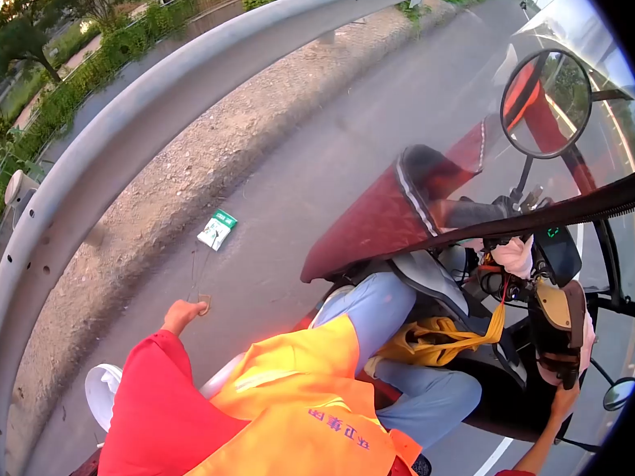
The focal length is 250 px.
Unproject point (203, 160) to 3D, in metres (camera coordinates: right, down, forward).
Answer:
(-0.580, -0.404, 1.146)

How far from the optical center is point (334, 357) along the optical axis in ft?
1.420

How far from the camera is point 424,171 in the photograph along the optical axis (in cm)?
28.2

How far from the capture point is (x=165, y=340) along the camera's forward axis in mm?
377

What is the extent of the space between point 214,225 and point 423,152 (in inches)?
43.72

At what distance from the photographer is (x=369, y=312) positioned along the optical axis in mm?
474

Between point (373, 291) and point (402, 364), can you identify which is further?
point (402, 364)

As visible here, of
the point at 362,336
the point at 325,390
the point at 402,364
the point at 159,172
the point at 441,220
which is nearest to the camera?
the point at 441,220

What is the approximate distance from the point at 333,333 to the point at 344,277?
1.716 feet

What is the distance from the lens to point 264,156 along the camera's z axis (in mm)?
1340

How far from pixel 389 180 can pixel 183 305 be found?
1.717 feet

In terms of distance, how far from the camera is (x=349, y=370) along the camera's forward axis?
0.442 meters

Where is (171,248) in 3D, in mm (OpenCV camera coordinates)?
(-764, 58, 1152)

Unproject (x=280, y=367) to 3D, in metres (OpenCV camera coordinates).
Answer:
(-0.064, 0.248, 0.427)

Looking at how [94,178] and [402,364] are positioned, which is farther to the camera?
[402,364]

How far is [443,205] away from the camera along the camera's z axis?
274 millimetres

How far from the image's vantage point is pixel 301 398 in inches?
13.61

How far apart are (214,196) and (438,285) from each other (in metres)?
1.171

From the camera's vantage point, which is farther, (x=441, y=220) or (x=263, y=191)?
(x=263, y=191)

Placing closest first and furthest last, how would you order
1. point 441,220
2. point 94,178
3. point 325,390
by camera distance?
point 441,220 < point 325,390 < point 94,178

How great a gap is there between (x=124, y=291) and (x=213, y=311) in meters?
0.515

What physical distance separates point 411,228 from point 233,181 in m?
1.144

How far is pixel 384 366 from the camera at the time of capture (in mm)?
778
